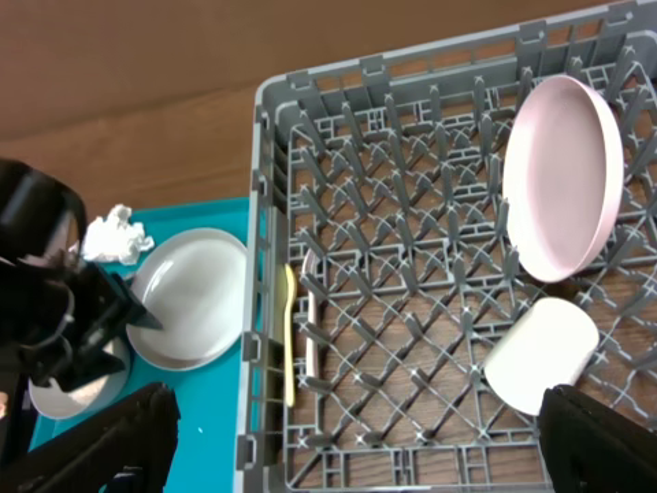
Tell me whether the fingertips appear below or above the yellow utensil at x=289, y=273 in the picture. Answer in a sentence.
In the picture, the fingertips are below the yellow utensil at x=289, y=273.
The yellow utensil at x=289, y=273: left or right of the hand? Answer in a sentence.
To line up with the yellow utensil at x=289, y=273, the gripper must shift left.
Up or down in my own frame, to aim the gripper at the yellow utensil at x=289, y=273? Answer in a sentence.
In the tool frame, pointing straight at the yellow utensil at x=289, y=273 requires the gripper to move down.
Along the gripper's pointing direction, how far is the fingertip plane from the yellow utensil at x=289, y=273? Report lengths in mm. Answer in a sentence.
The approach-axis offset between the TCP and the yellow utensil at x=289, y=273 is 385mm.
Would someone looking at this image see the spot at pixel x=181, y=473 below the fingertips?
Yes.
